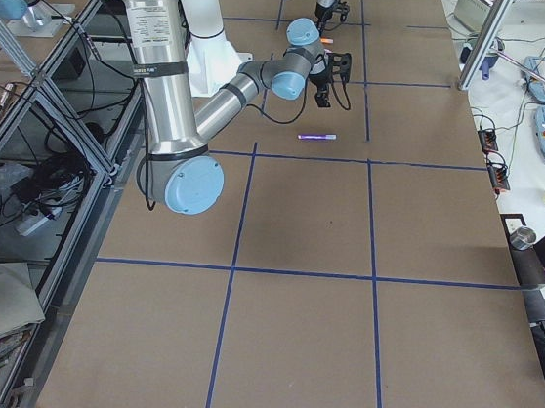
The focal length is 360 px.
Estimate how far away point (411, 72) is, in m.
1.50
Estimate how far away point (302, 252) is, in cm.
104.8
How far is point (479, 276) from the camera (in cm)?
100.9
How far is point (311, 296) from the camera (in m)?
0.98
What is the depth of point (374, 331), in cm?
93.0
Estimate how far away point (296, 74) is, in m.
0.89
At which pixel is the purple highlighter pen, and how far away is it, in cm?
(303, 136), 129.2 cm
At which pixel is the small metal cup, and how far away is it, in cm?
(523, 238), 108.5 cm
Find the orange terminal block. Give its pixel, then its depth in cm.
(497, 173), 128.7 cm
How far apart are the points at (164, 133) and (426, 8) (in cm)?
159.7
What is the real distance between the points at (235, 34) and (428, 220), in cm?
116.2
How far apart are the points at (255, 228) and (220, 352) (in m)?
0.34
